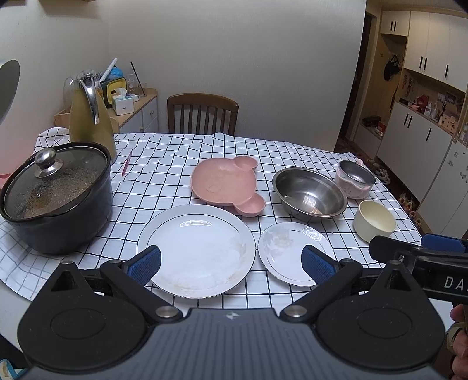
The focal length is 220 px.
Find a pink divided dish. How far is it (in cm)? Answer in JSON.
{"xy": [220, 181], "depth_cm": 55.4}
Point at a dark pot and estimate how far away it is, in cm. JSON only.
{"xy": [82, 194], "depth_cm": 28.0}
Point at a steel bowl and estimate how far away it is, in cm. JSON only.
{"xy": [309, 195], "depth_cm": 54.8}
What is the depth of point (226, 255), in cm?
37.4
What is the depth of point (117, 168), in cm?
56.4
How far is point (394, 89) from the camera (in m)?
2.119
